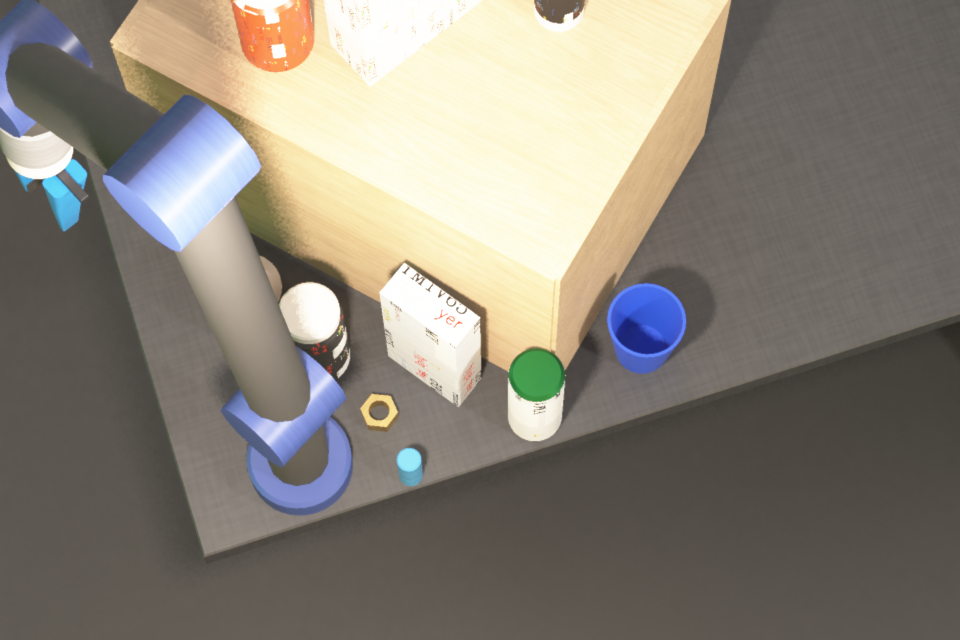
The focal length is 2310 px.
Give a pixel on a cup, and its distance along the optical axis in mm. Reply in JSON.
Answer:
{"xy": [645, 326], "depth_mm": 2305}

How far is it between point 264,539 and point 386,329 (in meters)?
0.238

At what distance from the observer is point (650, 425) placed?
313.2 centimetres

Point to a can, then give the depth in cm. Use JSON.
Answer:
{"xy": [535, 394], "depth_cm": 214.5}

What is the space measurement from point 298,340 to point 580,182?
0.328 metres

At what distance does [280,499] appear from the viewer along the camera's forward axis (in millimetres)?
2215

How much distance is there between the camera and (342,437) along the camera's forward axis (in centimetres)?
223.6

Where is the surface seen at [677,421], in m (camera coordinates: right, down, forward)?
(0.268, 0.138, 3.134)

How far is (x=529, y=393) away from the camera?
2.145 meters

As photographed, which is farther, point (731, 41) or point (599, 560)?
point (599, 560)

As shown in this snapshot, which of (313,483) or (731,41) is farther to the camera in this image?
(731,41)

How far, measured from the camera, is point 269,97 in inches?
81.01

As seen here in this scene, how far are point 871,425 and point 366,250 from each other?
1.149 metres

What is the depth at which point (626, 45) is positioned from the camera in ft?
6.799

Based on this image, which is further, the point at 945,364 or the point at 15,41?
the point at 945,364

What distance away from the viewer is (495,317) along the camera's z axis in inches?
85.33

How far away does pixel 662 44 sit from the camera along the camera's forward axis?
207.2cm

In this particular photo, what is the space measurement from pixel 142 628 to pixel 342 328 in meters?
0.985

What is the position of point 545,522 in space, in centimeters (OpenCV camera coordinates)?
(8.8, 27.1, 308.7)
